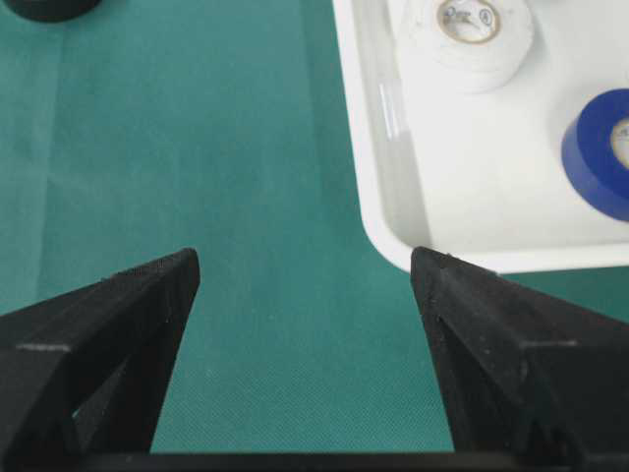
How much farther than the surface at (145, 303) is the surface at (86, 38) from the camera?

By about 9.4 in.

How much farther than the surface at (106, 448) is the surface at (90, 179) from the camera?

By about 8.3 in.

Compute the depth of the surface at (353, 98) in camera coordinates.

About 12.6 in.

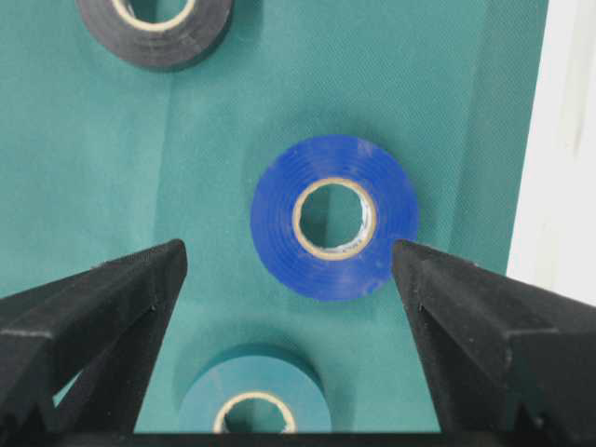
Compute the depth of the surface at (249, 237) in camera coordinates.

About 10.9 in.

